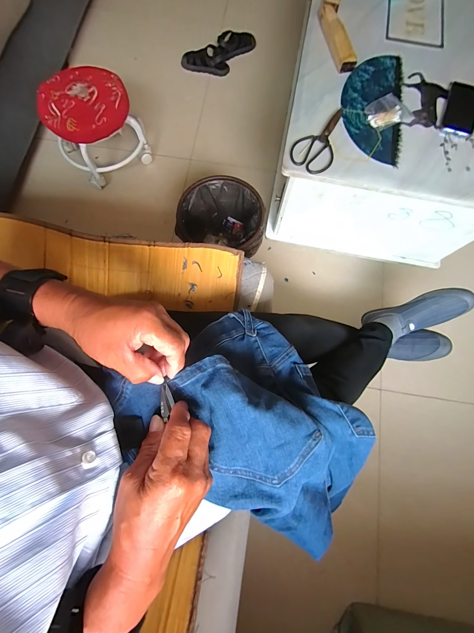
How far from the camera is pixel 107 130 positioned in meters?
0.857

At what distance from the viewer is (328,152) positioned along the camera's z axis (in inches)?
24.42

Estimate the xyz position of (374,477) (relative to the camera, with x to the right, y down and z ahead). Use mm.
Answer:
(463, 540, 878)

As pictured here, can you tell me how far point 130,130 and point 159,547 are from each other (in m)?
1.281

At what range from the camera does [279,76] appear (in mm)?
1157

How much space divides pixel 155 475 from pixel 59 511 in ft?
0.246

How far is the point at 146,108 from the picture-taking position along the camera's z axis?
109.9 cm

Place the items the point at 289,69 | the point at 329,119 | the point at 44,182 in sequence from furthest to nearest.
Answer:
the point at 289,69 > the point at 44,182 > the point at 329,119

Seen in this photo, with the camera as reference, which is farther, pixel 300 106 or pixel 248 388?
pixel 300 106

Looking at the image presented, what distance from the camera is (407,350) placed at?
2.473ft

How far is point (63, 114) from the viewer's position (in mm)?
835

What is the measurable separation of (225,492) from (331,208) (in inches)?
28.51

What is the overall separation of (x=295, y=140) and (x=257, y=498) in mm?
719

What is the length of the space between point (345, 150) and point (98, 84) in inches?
32.85

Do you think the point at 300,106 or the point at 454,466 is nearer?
the point at 300,106

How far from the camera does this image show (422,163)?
2.050 feet

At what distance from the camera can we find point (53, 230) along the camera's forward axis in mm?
486

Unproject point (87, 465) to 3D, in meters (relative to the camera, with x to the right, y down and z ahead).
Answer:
(-0.136, 0.135, 0.237)

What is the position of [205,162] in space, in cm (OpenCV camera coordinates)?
(-12.8, -62.7, 106.5)

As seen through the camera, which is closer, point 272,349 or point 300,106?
point 272,349

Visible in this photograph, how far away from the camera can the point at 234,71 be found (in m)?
1.216

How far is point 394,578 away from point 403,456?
0.346 meters

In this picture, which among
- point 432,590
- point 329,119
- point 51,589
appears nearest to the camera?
point 51,589
